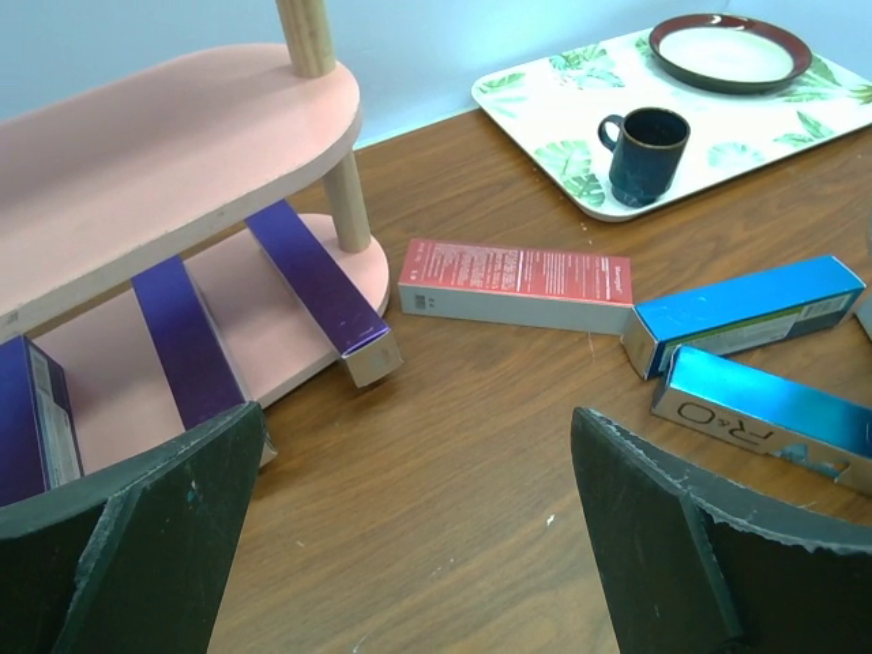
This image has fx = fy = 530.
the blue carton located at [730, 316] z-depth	41 centimetres
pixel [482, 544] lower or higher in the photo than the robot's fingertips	lower
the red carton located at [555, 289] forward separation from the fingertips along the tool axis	24 centimetres
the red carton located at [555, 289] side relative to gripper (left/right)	right
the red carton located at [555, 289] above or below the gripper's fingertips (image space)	above
